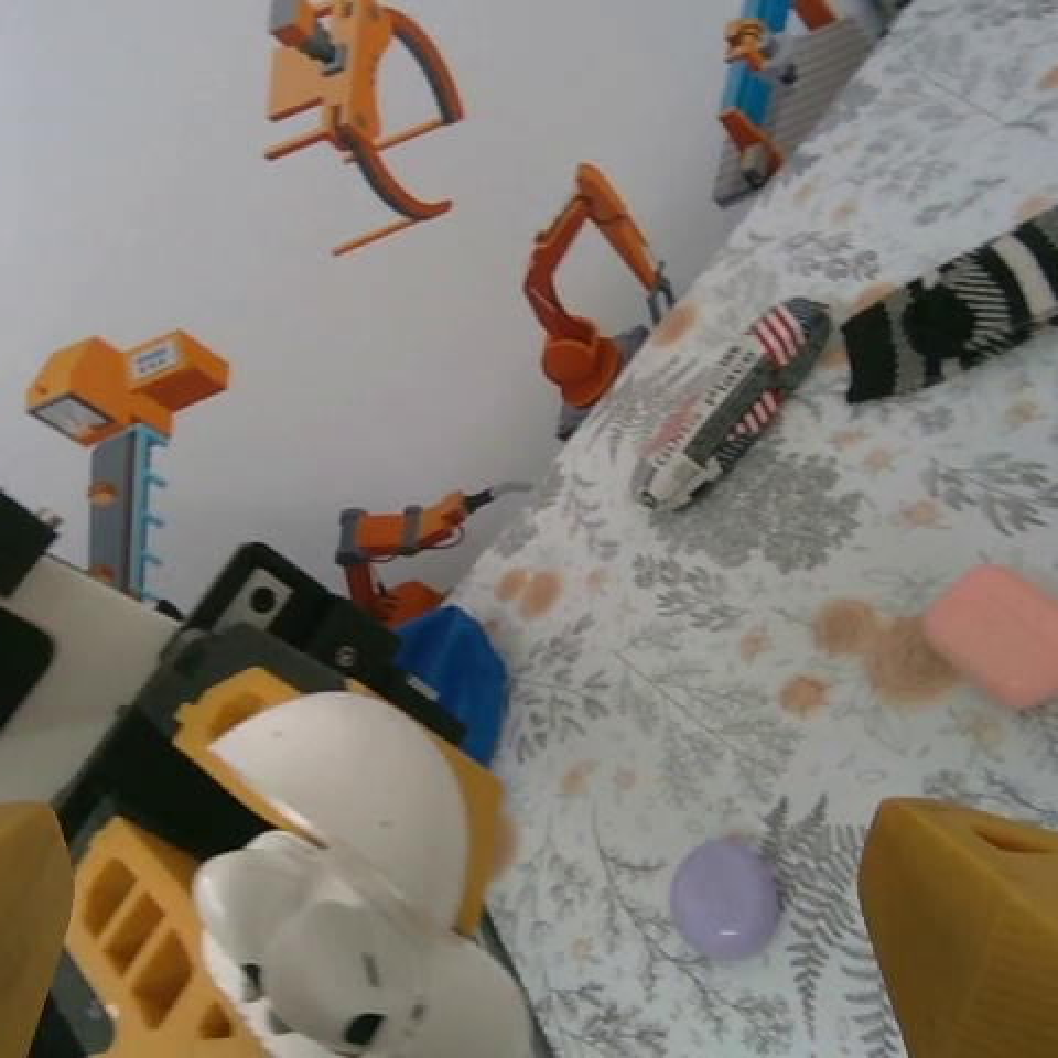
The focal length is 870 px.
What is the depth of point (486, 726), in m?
0.574
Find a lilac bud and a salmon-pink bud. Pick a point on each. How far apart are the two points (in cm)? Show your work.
Lilac bud: pixel (726, 898), depth ~ 37.4 cm
Salmon-pink bud: pixel (1006, 635), depth ~ 34.0 cm
Offset in the image plane ~ 15.5 cm
Depth offset = 37.4 - 34.0 = 3.4 cm
Distance = sqrt(offset in the image plane**2 + depth offset**2) = sqrt(15.5**2 + 3.4**2) = 15.9 cm
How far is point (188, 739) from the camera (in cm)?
15.5
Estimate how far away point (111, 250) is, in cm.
62.5
